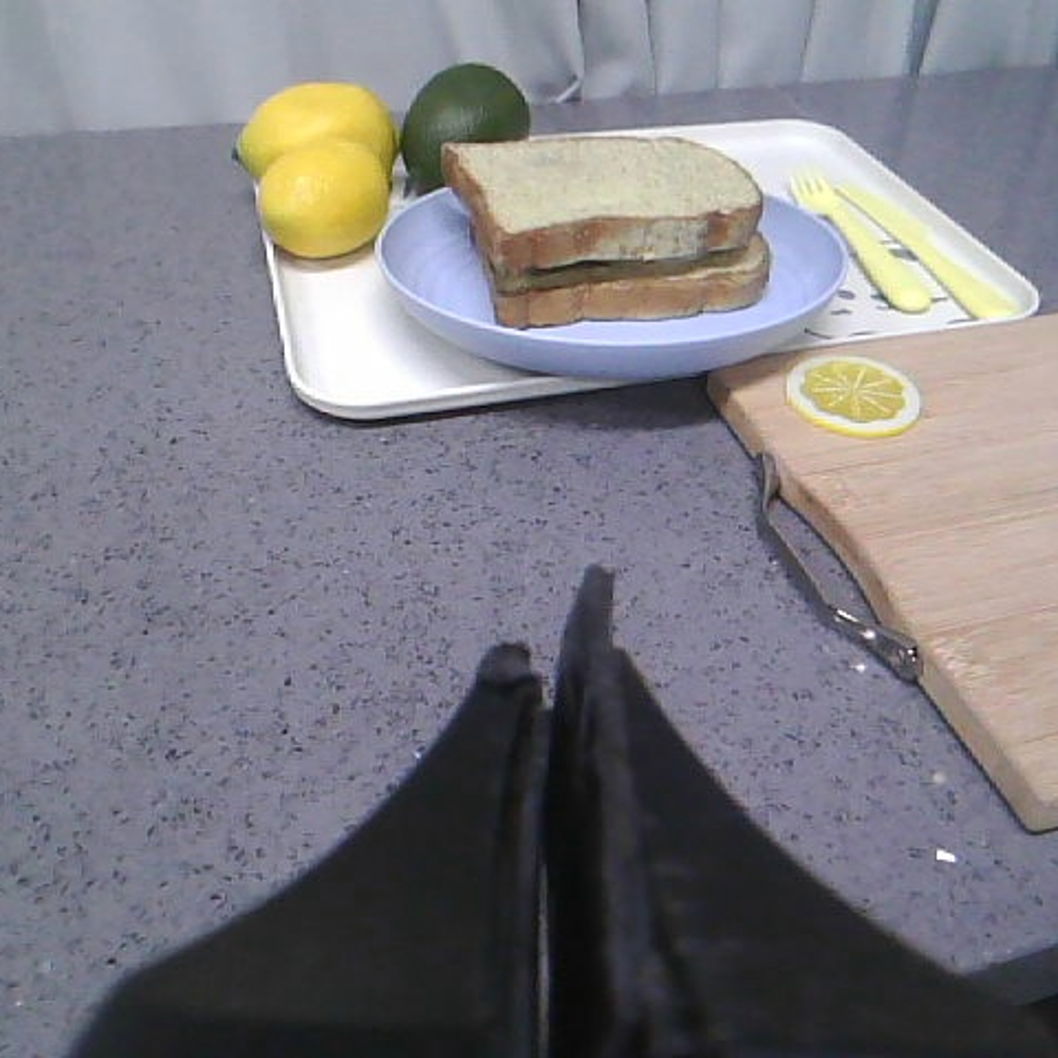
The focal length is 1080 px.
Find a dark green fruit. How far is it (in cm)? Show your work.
Location: (461, 106)
Edges: (401, 153), (514, 85)
Size in the image = sqrt((514 - 401)^2 + (153 - 85)^2) = 132 px
True size: about 7.6 cm
Distance = focal length * true size / size in the image = 1080 * 7.6 / 132 = 62.2 cm
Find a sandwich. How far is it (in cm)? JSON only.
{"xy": [611, 232], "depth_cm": 47.6}
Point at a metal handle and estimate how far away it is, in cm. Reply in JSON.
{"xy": [832, 583], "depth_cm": 39.6}
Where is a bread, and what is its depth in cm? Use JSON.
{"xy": [600, 186], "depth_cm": 50.4}
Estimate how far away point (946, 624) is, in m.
0.364
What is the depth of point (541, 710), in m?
0.116
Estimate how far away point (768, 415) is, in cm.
45.5
